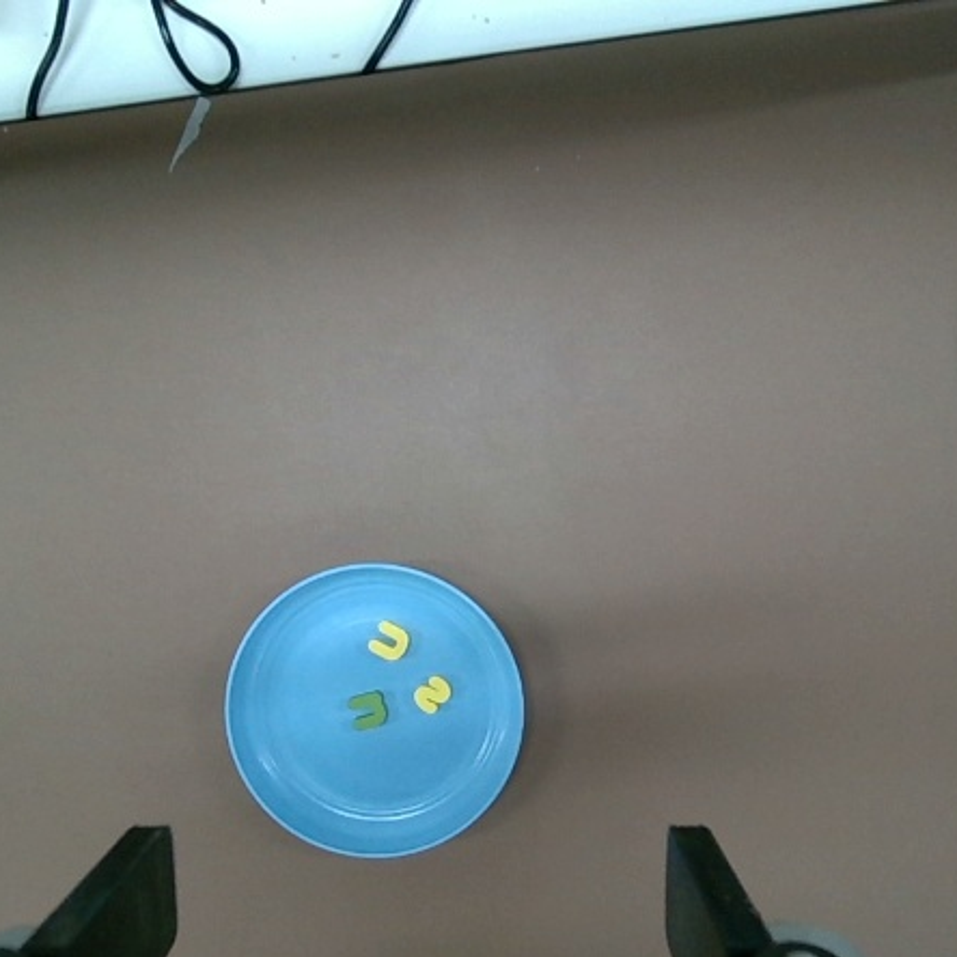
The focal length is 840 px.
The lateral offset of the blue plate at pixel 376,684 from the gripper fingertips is 5.9 cm left.
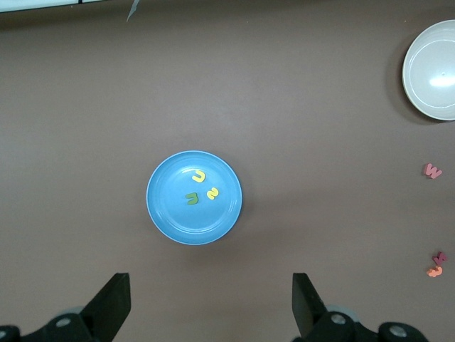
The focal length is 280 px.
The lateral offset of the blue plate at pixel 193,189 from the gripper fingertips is 6.7 cm left.
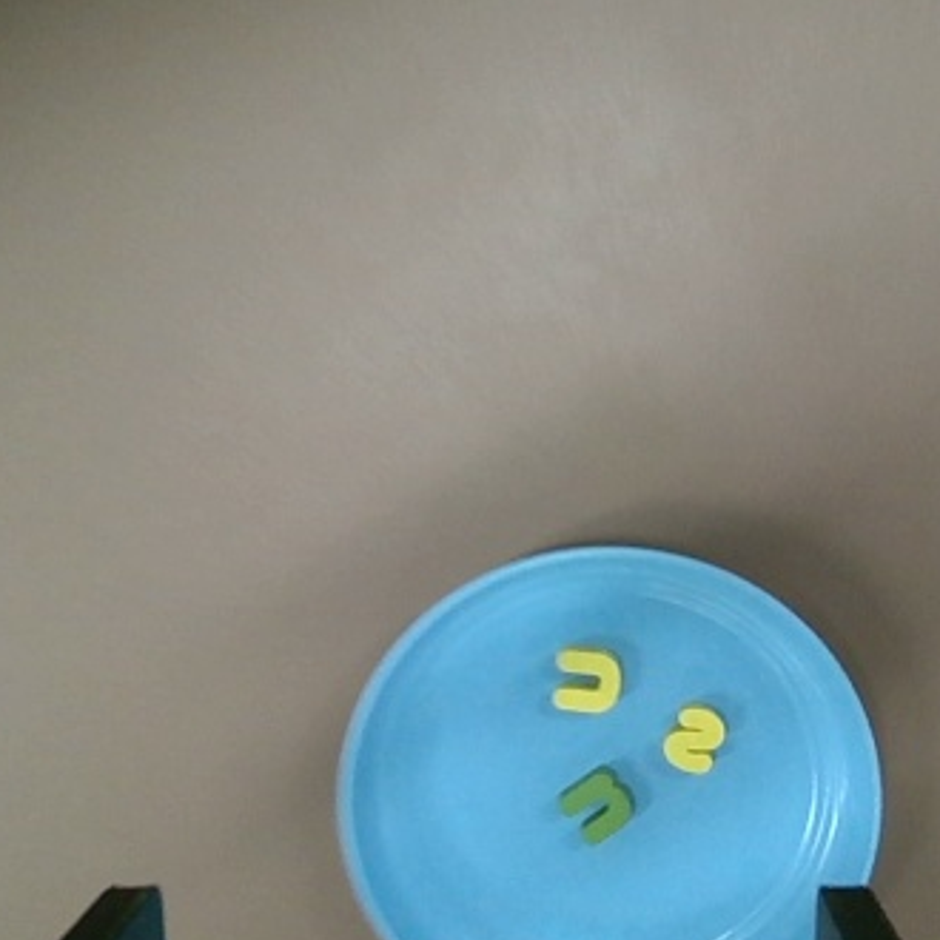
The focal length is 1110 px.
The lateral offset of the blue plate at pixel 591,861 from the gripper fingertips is 2.0 cm right.
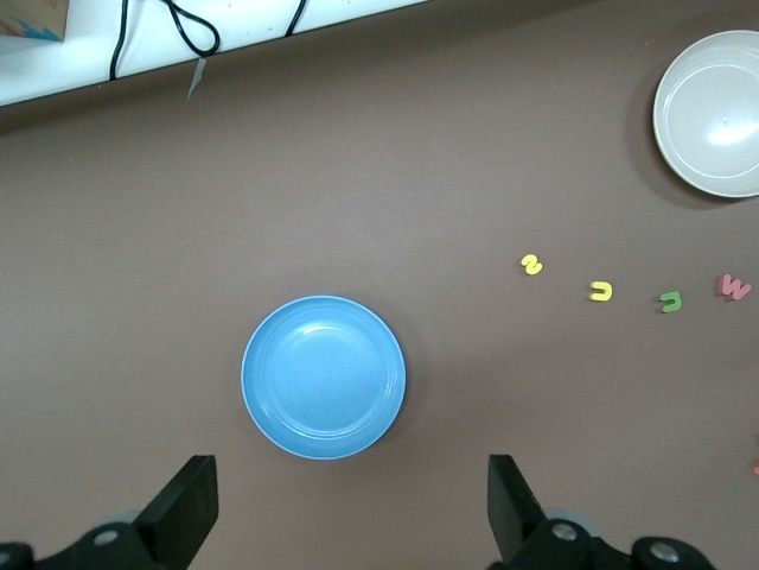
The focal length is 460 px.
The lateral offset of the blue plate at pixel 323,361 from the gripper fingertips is 6.4 cm left.
